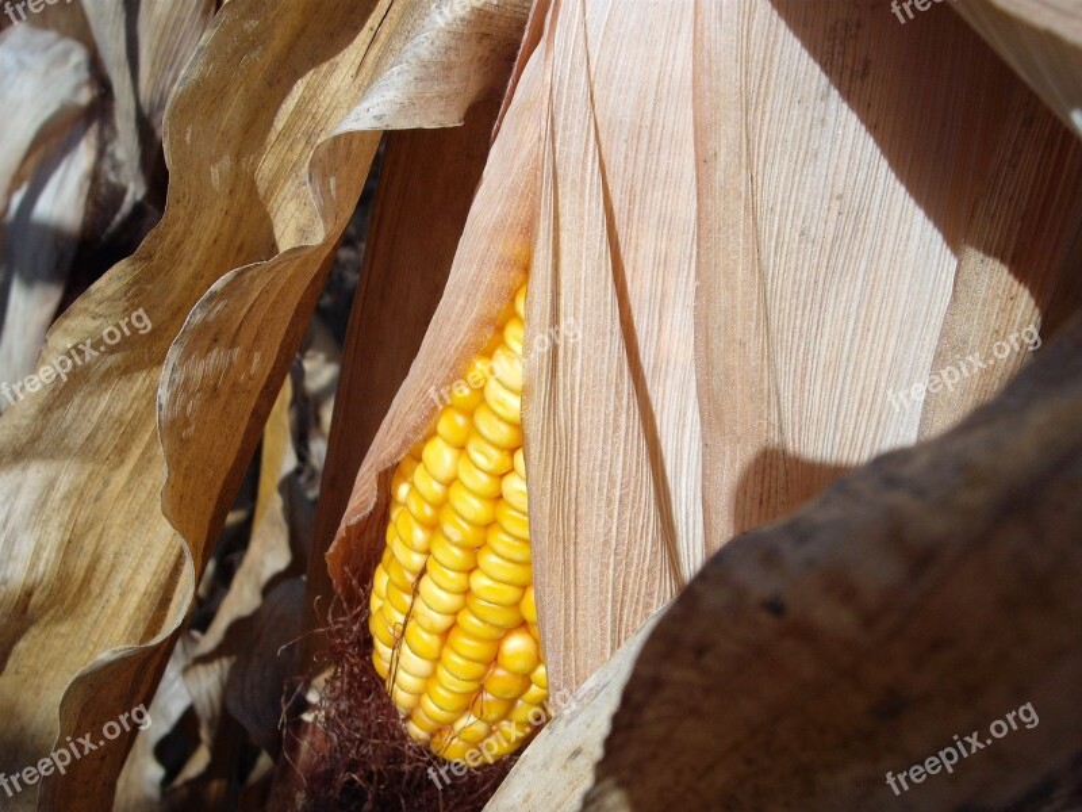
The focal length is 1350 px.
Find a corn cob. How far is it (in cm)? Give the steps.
Location: (463, 569)
Edges: (455, 755), (524, 284)
Span in pixels = sqrt((524 - 455)^2 + (755 - 284)^2) = 476 px
Real span ≈ 10.5 cm
Distance from the camera = focal length * real span / span in pixels = 1350 * 10.5 / 476 = 29.8 cm
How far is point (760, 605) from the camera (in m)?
0.19
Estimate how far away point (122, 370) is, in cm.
30.5
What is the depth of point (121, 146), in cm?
37.2
